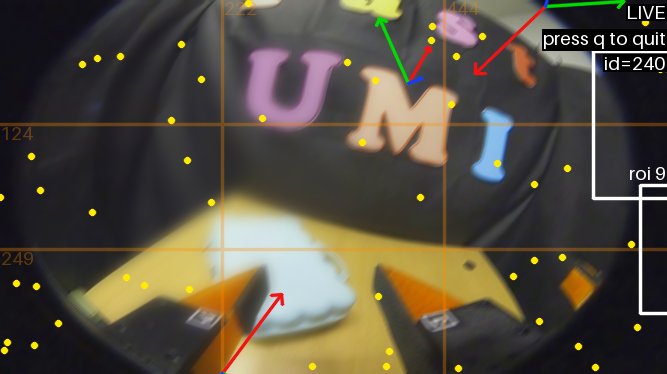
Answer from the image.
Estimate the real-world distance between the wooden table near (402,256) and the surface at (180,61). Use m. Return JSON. {"estimate_m": 1.228}
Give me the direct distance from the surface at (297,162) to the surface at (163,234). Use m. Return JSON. {"estimate_m": 0.819}
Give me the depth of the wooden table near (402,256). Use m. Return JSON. {"estimate_m": 0.631}
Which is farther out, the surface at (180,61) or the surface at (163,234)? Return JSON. {"estimate": "surface at (163,234)"}
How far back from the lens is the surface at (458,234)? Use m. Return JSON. {"estimate_m": 0.706}
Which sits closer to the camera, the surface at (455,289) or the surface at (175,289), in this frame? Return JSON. {"estimate": "surface at (175,289)"}
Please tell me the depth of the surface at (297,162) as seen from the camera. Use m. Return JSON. {"estimate_m": 0.666}
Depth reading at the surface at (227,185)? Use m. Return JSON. {"estimate_m": 0.747}
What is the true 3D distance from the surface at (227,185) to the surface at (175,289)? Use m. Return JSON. {"estimate_m": 0.532}
